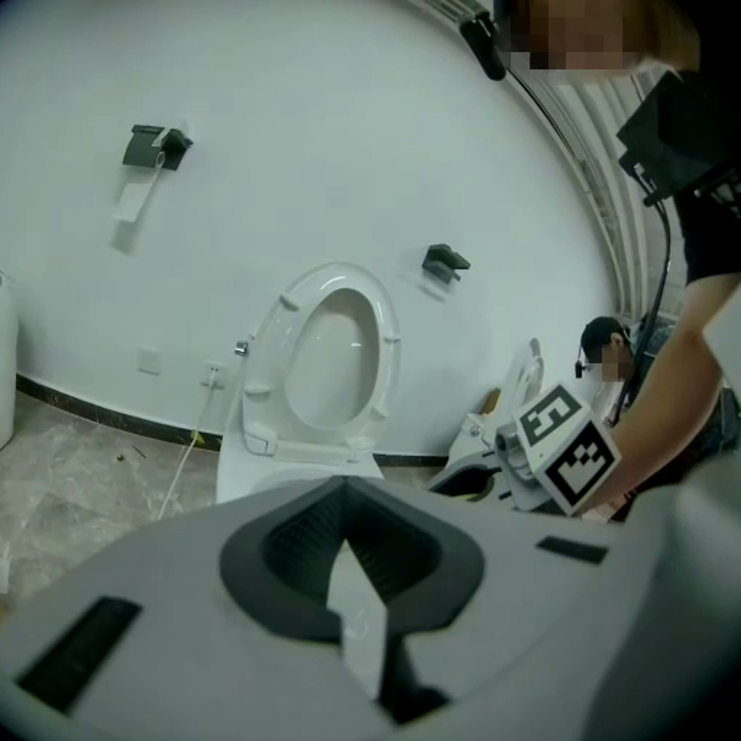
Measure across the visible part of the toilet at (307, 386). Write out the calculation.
True size ≈ 35.0 cm
Opposite edges: (240, 374), (390, 402)
Apparent size = √((390 - 240)² + (402 - 374)²) = 153 px
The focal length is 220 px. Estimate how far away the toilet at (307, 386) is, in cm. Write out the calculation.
Depth = focal length × true size / apparent size = 220 × 35.0 / 153 = 50.3 cm
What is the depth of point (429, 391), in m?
1.098
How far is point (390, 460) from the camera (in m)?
1.182
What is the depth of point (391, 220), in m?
0.730
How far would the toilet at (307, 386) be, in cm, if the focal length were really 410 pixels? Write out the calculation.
Depth = focal length × true size / apparent size = 410 × 35.0 / 153 = 93.8 cm
